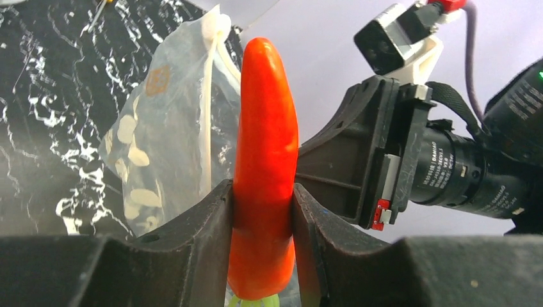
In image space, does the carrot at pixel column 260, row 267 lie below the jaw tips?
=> yes
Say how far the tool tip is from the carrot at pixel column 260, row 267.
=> 1.6in
